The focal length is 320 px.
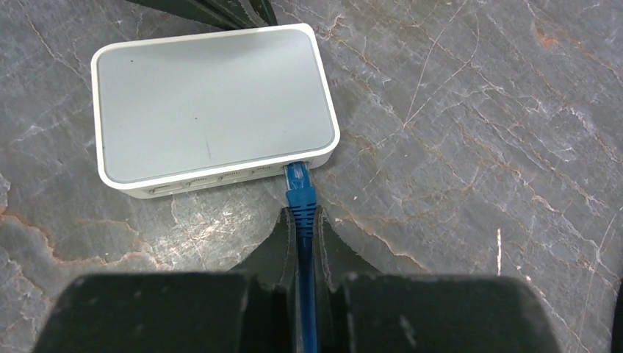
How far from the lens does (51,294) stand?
5.31 inches

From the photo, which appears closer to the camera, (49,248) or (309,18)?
(49,248)

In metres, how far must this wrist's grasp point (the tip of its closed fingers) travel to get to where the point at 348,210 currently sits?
0.023

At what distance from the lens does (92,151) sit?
0.152 meters

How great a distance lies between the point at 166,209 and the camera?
0.149 metres

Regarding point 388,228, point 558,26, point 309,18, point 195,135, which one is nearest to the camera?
point 195,135

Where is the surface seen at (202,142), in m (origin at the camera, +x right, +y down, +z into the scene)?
(-0.046, -0.015, 0.136)

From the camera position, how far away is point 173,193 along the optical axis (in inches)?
5.86

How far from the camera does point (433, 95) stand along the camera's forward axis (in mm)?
183

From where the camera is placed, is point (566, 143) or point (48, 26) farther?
point (566, 143)

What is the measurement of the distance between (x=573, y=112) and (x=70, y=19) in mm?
293

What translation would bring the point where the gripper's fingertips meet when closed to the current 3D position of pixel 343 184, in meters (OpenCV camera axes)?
(0.018, -0.013, 0.013)

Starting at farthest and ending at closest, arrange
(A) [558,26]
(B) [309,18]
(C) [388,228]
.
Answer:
(A) [558,26] → (B) [309,18] → (C) [388,228]

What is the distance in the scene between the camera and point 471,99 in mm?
186

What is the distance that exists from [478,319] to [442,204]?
0.146m

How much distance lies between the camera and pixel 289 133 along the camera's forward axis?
141 mm

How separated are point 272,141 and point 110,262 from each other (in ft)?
0.297

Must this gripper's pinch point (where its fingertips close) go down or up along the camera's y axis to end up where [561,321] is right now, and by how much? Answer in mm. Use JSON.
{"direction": "down", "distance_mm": 56}

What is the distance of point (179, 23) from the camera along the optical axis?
17.4 cm

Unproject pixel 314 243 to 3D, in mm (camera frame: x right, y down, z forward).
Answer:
(1, 21, 100)

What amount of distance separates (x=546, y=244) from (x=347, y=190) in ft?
0.367

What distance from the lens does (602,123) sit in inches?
7.60

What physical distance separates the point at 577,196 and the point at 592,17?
0.429 feet

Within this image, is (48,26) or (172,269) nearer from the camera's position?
(172,269)

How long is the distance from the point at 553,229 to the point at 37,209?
25.8 centimetres

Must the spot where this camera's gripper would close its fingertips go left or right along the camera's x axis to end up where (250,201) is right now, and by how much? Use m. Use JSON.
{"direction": "left", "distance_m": 0.028}

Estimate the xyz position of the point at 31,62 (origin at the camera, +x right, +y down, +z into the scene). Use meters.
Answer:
(-0.140, -0.058, 0.159)
